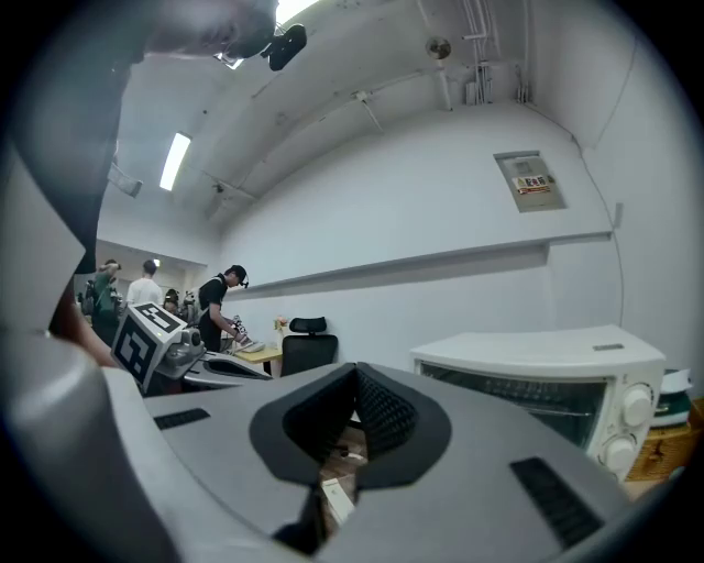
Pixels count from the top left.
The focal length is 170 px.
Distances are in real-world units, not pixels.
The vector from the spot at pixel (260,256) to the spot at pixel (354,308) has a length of 1.6 m.
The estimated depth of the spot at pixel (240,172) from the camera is 2.1 m.
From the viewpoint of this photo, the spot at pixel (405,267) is 1.3 m away.
